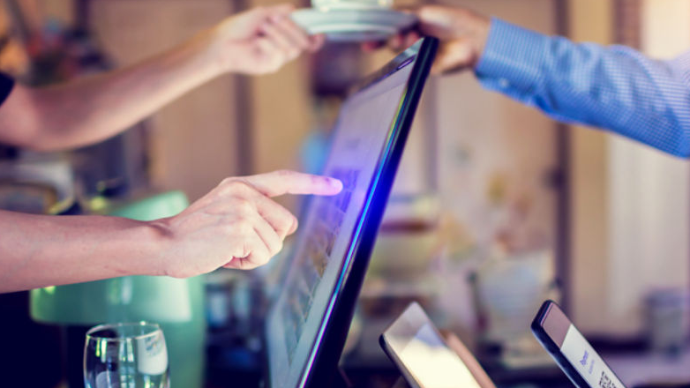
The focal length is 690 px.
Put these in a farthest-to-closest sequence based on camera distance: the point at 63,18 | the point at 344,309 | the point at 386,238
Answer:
the point at 63,18
the point at 386,238
the point at 344,309

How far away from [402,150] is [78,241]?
269mm

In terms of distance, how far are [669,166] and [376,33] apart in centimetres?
399

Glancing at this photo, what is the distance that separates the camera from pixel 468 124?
4522 mm

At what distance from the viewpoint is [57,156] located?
2.58m

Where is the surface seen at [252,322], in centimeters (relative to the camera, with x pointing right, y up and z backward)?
(-18, -26, -137)

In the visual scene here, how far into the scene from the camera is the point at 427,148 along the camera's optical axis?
14.7 feet

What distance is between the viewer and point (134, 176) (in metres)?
3.03

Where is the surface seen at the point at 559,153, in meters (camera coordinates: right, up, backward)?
(1.43, 0.27, -4.56)

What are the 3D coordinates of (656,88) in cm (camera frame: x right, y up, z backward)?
(48, 16, -106)

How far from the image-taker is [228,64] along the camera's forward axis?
1.14 m

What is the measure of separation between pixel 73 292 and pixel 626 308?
433cm

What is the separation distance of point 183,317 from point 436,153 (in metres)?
3.68

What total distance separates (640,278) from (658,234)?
32 cm

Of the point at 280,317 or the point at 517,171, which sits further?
the point at 517,171

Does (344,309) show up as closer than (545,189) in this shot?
Yes

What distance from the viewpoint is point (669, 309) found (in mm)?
4360

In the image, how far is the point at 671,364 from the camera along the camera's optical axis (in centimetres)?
423

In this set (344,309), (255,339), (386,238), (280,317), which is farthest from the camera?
(386,238)

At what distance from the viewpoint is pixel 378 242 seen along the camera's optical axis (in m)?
2.22

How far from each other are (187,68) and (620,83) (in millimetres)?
691

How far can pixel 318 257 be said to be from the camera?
0.65 m

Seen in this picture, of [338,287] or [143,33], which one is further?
[143,33]
